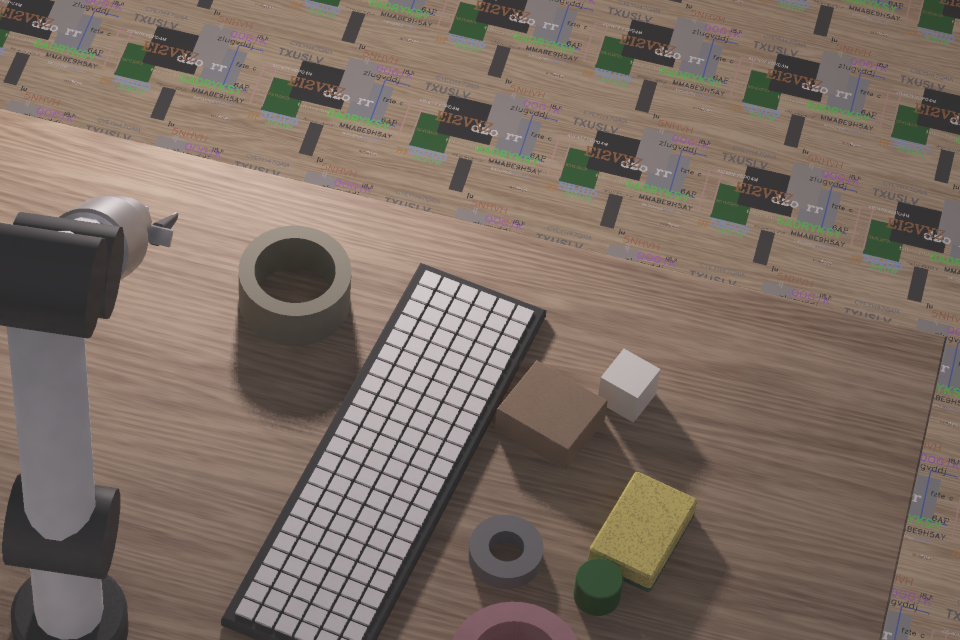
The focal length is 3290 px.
Camera distance of the keyboard at [386, 464]? Give it in metres. Format: JSON
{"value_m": 2.99}

Say which is more distant from the camera: the spot at [25, 618] or the spot at [511, 221]. Format: JSON
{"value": "spot at [511, 221]"}

Report the depth value at the spot at [531, 563]. Give it in metres. Format: JSON
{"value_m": 2.93}

How much distance lies between the spot at [531, 563] and the spot at [511, 221], point to point? Give it in metres. Format: JSON
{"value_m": 1.17}

For the log: distance between the keyboard at [386, 464] and the cylinder at [598, 587]? Give it in metres. Format: JSON
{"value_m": 0.23}

Depth to the cylinder at [598, 587], please. Give it in metres. Format: JSON
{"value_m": 2.91}

